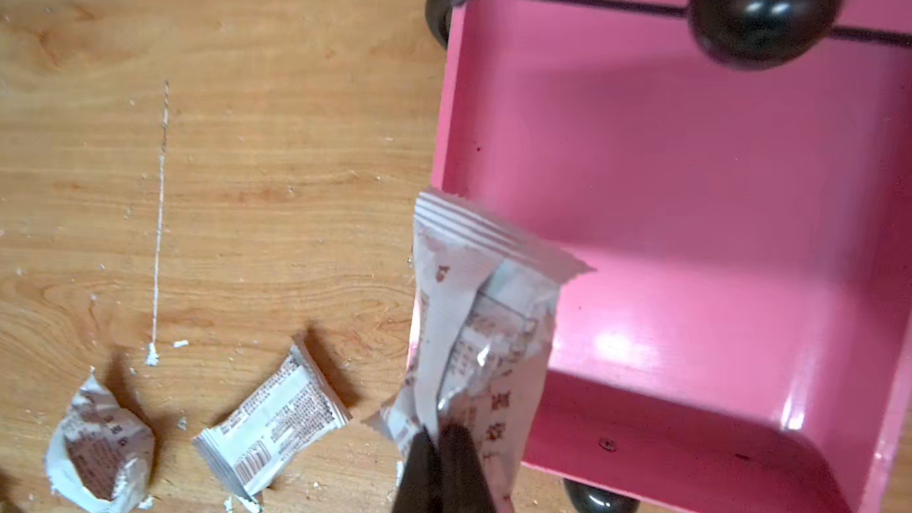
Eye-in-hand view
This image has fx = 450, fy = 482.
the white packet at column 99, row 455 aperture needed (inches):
2.4
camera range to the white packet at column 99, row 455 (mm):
243
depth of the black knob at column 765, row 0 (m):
0.098
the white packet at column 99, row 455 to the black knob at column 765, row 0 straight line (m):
0.342
